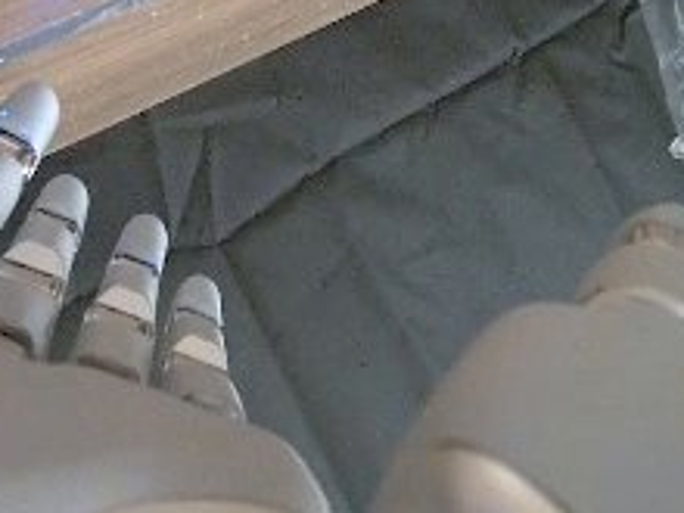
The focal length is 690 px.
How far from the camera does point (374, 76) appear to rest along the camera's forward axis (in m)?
0.543

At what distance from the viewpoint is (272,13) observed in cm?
35.7

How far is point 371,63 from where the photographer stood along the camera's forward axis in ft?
1.779

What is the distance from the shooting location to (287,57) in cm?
52.0

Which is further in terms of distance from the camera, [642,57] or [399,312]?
[642,57]

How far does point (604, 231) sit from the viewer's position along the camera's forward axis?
613mm

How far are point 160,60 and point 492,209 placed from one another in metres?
0.327

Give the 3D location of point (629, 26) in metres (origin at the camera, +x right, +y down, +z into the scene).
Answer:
(0.225, -0.176, 0.619)

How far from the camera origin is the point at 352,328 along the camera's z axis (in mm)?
547

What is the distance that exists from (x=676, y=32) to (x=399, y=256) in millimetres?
310

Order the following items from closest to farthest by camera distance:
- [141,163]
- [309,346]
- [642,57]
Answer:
[141,163]
[309,346]
[642,57]

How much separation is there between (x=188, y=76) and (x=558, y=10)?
0.325 metres

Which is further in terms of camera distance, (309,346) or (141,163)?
(309,346)

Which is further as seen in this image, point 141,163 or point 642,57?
point 642,57

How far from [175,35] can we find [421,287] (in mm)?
318

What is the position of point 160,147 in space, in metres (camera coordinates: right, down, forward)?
(-0.135, -0.075, 0.489)

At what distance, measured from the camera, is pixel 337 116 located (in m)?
0.535

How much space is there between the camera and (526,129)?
58.8 centimetres

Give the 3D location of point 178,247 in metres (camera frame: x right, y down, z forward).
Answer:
(-0.123, -0.007, 0.498)

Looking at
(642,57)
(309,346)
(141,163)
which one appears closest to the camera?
(141,163)

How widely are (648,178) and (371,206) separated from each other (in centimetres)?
23.5

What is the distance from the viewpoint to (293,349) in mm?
532

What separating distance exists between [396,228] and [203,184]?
15.3cm
